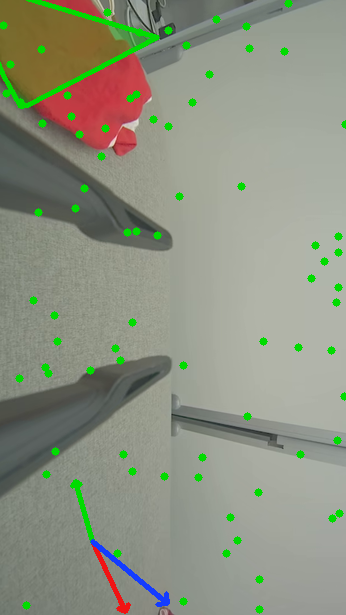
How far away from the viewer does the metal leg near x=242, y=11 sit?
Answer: I'd say 675 mm.
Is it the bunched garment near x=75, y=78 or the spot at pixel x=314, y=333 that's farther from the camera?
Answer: The spot at pixel x=314, y=333 is further away.
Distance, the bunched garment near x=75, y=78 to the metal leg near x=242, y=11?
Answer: They're about 778 mm apart.
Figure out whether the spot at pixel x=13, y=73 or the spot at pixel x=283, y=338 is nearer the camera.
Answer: The spot at pixel x=13, y=73, it seems.
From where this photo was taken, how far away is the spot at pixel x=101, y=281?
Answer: Roughly 285 mm from the viewpoint.
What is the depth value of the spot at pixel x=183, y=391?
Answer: Estimated at 724 mm.
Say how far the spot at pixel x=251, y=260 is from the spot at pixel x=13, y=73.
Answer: approx 550 mm
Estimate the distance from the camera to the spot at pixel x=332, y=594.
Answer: About 542 mm from the camera.
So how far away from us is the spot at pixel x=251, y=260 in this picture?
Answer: The camera is 649 mm from the spot at pixel x=251, y=260.
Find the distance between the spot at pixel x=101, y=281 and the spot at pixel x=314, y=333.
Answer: The distance is about 486 mm.
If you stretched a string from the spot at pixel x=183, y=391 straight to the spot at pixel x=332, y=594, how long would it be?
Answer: My estimate is 545 mm.
